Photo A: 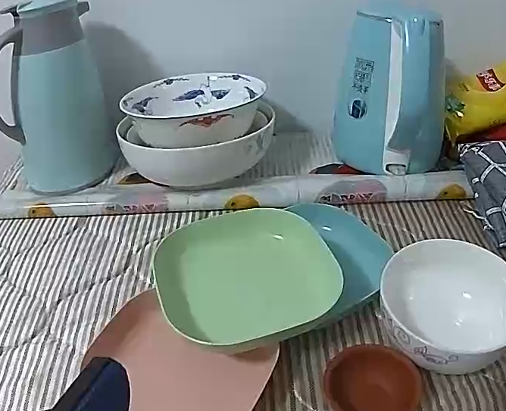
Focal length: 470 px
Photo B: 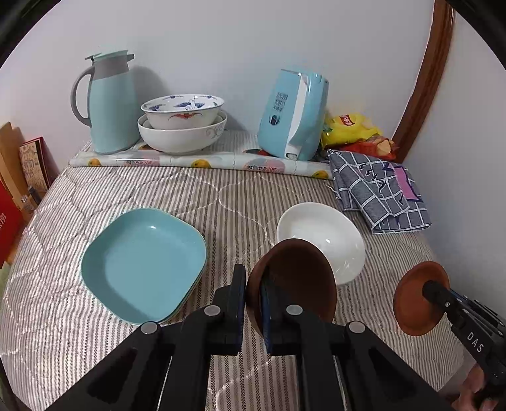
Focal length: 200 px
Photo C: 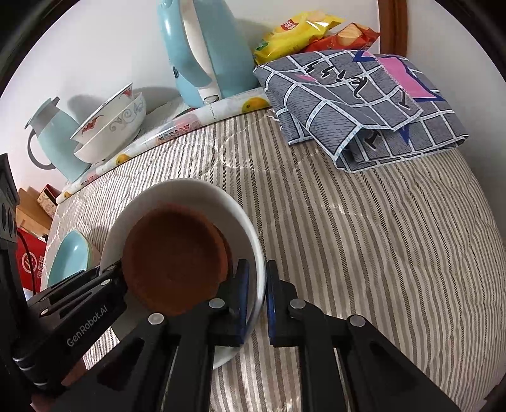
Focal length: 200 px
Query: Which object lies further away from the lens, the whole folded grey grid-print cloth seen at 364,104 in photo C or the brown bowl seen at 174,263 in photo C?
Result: The whole folded grey grid-print cloth
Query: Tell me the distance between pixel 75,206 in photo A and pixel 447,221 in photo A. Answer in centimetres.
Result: 43.3 cm
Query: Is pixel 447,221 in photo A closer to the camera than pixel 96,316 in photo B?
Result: Nope
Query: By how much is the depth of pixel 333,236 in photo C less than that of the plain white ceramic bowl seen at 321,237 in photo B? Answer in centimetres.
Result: 12.9 cm
